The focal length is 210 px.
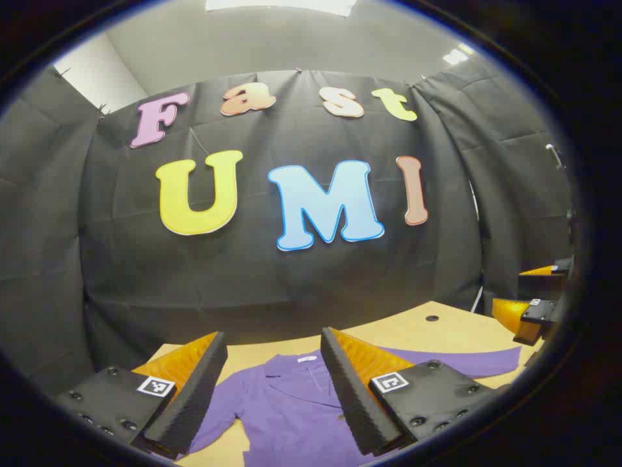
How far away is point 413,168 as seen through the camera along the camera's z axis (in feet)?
2.72

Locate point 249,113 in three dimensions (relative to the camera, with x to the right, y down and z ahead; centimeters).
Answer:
(-24.6, -62.8, 76.8)

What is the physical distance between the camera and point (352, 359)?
9.6 centimetres

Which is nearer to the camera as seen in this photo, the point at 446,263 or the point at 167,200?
the point at 167,200

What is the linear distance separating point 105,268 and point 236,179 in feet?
2.33

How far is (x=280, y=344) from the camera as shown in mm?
636

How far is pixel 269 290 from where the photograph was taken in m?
0.67

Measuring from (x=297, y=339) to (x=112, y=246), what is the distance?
0.85 m

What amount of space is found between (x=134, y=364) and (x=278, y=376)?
77.6 centimetres

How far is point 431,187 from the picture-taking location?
852 millimetres

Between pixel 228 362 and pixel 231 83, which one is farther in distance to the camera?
pixel 231 83

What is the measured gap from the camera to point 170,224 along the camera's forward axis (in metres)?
0.62

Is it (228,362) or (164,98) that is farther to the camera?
(164,98)

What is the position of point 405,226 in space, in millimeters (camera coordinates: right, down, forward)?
(395, -33, 794)

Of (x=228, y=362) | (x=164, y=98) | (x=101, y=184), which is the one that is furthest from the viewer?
(x=164, y=98)

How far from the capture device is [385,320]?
0.75 m

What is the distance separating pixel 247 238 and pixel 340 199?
36.5 centimetres

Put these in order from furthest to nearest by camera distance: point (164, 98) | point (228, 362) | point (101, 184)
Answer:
point (164, 98), point (101, 184), point (228, 362)

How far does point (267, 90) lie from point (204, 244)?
0.91 m

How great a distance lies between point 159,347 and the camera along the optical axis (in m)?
0.56

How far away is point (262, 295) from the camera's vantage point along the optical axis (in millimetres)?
659

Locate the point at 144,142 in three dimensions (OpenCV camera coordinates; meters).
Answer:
(-0.766, -0.519, 0.660)

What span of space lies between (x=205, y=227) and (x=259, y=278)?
0.918ft
